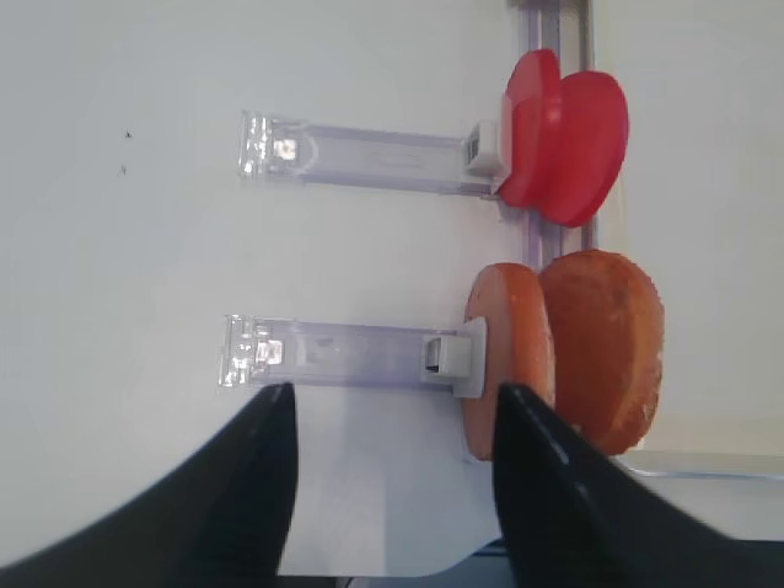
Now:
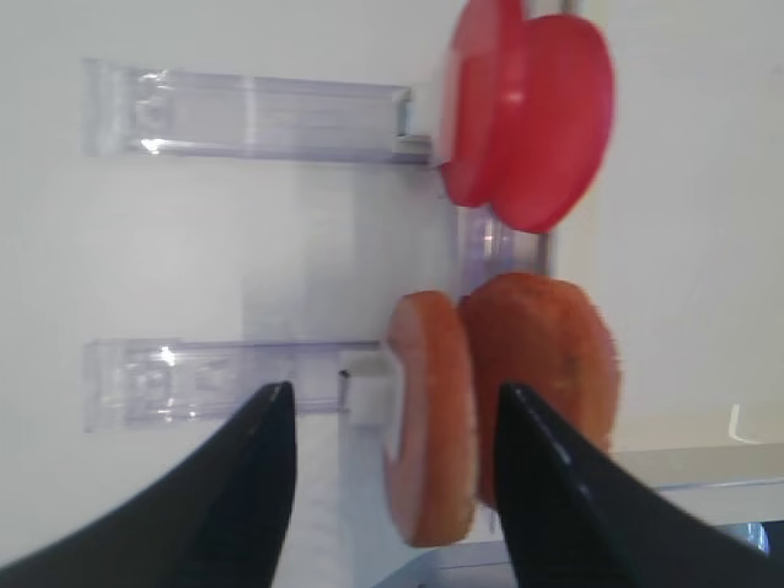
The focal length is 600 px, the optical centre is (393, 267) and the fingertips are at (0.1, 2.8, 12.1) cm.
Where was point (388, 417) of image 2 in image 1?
[472, 370]
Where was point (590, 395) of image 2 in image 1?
[639, 318]
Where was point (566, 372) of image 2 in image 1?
[618, 305]
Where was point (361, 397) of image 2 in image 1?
[449, 354]
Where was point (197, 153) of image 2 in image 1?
[318, 179]
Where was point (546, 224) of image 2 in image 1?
[585, 214]
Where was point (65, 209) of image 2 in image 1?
[220, 214]
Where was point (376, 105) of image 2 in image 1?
[448, 152]
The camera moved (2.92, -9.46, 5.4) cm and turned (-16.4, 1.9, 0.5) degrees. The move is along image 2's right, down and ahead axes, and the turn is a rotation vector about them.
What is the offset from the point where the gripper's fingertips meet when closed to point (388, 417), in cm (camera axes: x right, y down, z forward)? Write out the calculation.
Same point in image 1: (472, 370)
Lens distortion: small
Without the rotation = (472, 370) rotated by (16.4, -1.9, -0.5) degrees = (451, 196)
Disparity in y = 196 - 417 = -221 px
Pixels from centre = 196 - 267 = -71 px
Depth = (focal length * move down - pixels from centre * move ahead) / disparity = (600 * (-9.46) - (-71) * 5.4) / (-221) = (-5676 - (-383.4)) / (-221) = -5292.6 / (-221) = 23.9 cm
Right of the camera = (x - centre x) * depth / focal length = (388 - 393) * 23.9 / 600 = -0.2 cm
Down from the camera = (y - centre y) * depth / focal length = (417 - 267) * 23.9 / 600 = 6.0 cm
From the fingertips = (right, down, depth) - fingertips = (-0.2, 6.0, 23.9) - (0.1, 2.8, 12.1) = (-0.3, 3.2, 11.8) cm
Between the fingers? no
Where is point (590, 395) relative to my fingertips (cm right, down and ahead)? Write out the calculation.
Same point in image 1: (639, 318)
Lens distortion: small
Without the rotation = (639, 318) rotated by (16.4, -1.9, -0.5) degrees = (620, 143)
Disparity in y = 143 - 395 = -252 px
Pixels from centre = 143 - 267 = -124 px
Depth = (focal length * move down - pixels from centre * move ahead) / disparity = (600 * (-9.46) - (-124) * 5.4) / (-252) = (-5676 - (-669.6)) / (-252) = -5006.4 / (-252) = 19.9 cm
Right of the camera = (x - centre x) * depth / focal length = (590 - 393) * 19.9 / 600 = 6.5 cm
Down from the camera = (y - centre y) * depth / focal length = (395 - 267) * 19.9 / 600 = 4.2 cm
From the fingertips = (right, down, depth) - fingertips = (6.5, 4.2, 19.9) - (0.1, 2.8, 12.1) = (6.4, 1.4, 7.8) cm
Between the fingers? no
